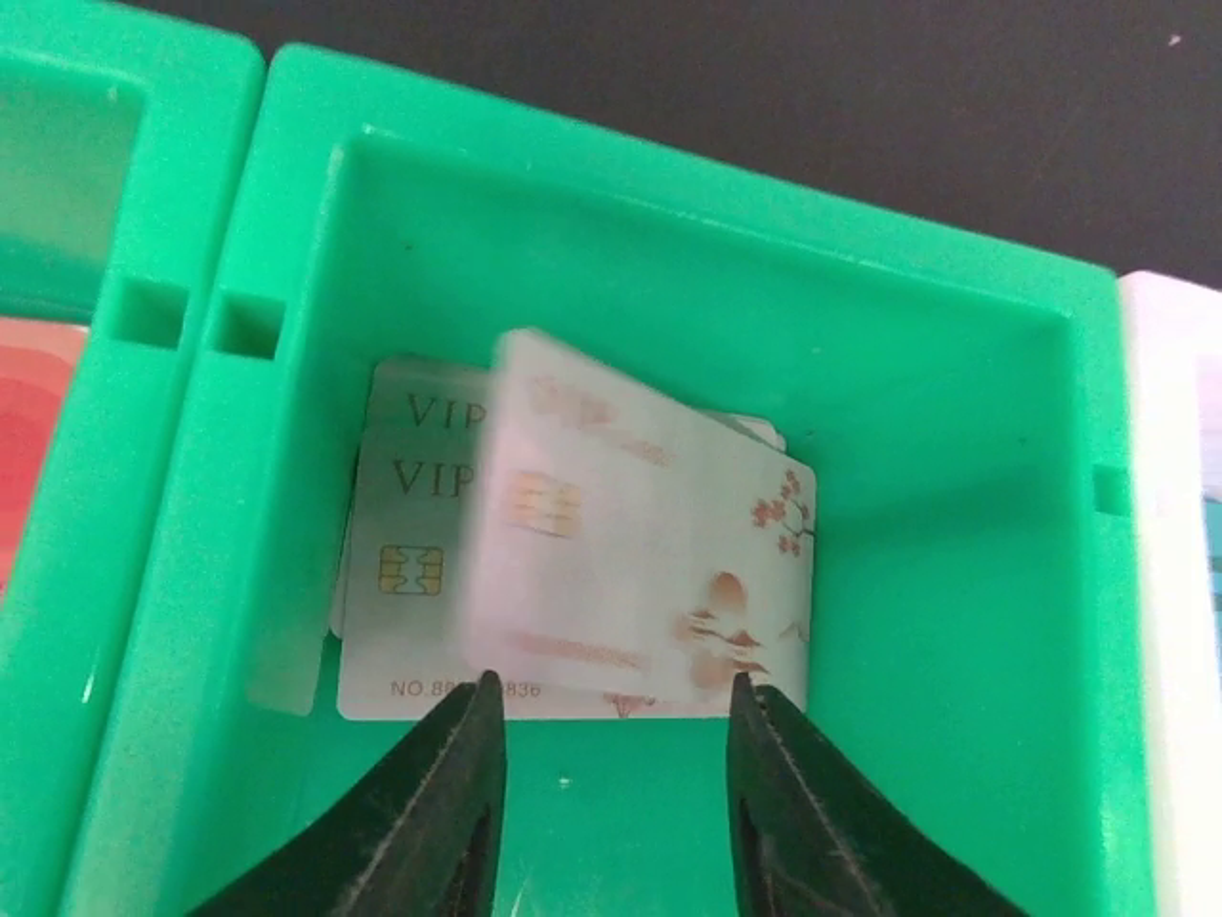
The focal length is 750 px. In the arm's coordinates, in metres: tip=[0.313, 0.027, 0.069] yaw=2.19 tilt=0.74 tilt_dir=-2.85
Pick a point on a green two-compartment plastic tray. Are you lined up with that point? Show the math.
Green two-compartment plastic tray: at (128, 106)
Where the gripper would land if it went straight down: (548, 699)
Offset right in the picture ~ -0.062 m
Offset up in the picture ~ 0.068 m
Picture right, in the arm's axes = (cos(yaw), sin(yaw)) = (cos(2.19), sin(2.19)) = (-0.580, 0.814)
Picture up, in the arm's axes = (-sin(yaw), cos(yaw)) = (-0.814, -0.580)
Move = offset right * picture right + offset up * picture up = -0.062 * (-0.580, 0.814) + 0.068 * (-0.814, -0.580) = (-0.019, -0.090) m
Target = tip + move = (0.313, 0.027) + (-0.019, -0.090) = (0.294, -0.063) m
Distance to move = sqrt((-0.019)**2 + (-0.090)**2) = 0.092 m
Lined up (within 0.02 m)? 0.092 >= 0.02, so no
